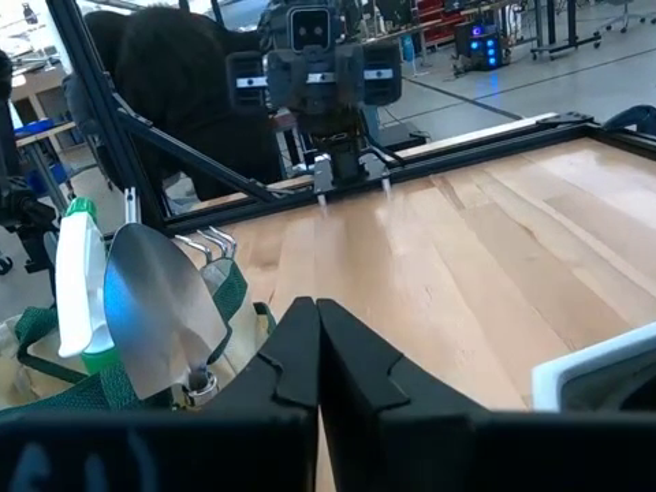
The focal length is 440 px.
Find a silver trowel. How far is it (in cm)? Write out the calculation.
Pixel: (167, 328)
Endpoints: (124, 226), (195, 393)
Size in pixels = √((195 - 124)² + (393 - 226)²) = 181 px
True size ≈ 7.6 cm
Distance = focal length · true size / size in pixels = 440 · 7.6 / 181 = 18.5 cm
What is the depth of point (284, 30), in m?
0.49
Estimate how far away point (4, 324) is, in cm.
28.6
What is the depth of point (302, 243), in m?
0.61
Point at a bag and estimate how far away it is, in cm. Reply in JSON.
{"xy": [3, 377], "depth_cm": 26.7}
